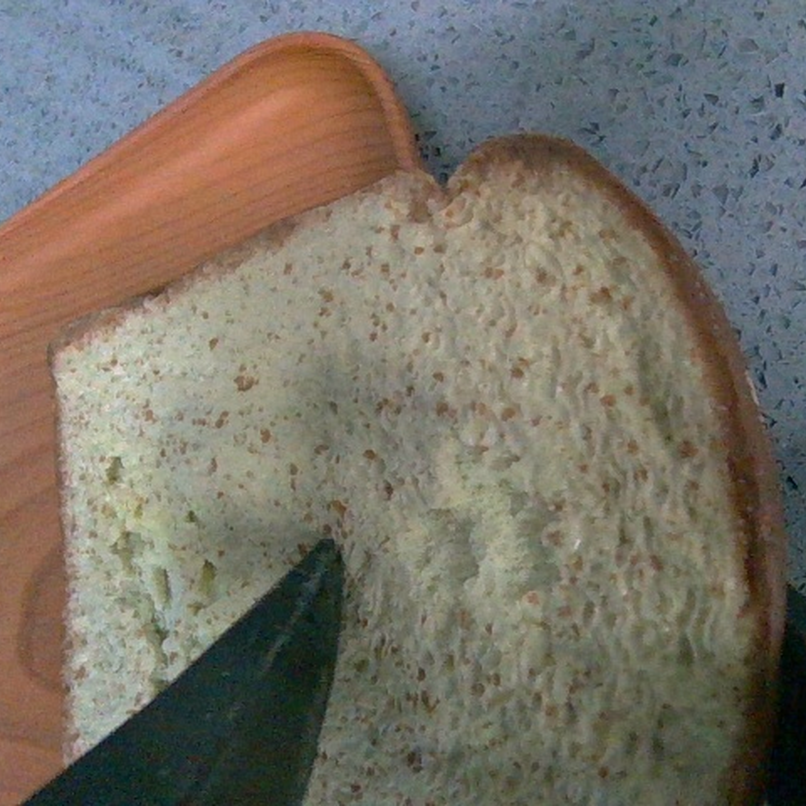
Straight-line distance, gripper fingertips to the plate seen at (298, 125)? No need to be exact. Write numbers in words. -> Eleven centimetres.
